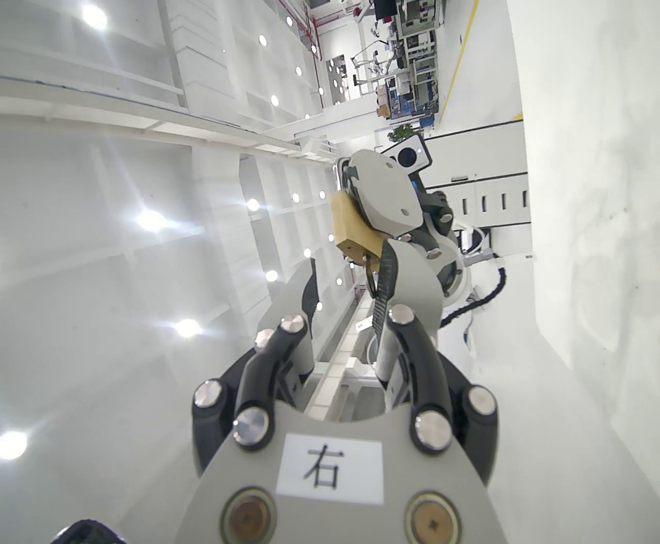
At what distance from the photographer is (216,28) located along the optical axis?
4619mm

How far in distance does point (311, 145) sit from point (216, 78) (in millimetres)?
2566

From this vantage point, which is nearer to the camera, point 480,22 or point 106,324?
point 480,22

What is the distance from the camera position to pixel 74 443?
8.867 feet

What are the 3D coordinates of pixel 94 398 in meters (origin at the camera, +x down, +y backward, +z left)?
(1.734, -2.968, 3.088)

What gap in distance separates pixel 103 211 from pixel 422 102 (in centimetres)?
644.5

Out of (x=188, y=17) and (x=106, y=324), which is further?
(x=188, y=17)

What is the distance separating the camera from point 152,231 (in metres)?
3.780

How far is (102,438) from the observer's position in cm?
297.1

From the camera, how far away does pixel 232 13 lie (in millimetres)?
4889

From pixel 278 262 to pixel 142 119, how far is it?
143.06 inches

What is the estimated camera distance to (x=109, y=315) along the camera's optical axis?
10.600 ft

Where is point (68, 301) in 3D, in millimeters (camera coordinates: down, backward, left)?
(450, -2858, 3289)

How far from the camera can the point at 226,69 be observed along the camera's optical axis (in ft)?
15.832

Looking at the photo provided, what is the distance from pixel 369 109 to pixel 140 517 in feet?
28.513

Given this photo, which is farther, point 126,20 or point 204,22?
point 204,22

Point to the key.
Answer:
[369,279]

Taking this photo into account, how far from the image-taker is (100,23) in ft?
9.869
